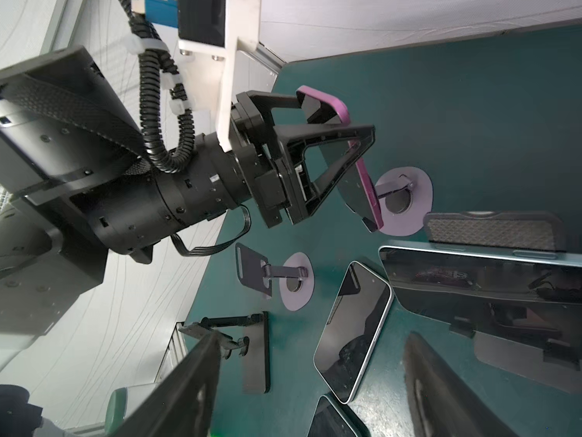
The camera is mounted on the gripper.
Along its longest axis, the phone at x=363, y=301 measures 14.9 centimetres.
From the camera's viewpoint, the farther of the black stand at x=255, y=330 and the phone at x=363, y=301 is the black stand.
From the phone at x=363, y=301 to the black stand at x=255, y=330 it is 23.9 centimetres.
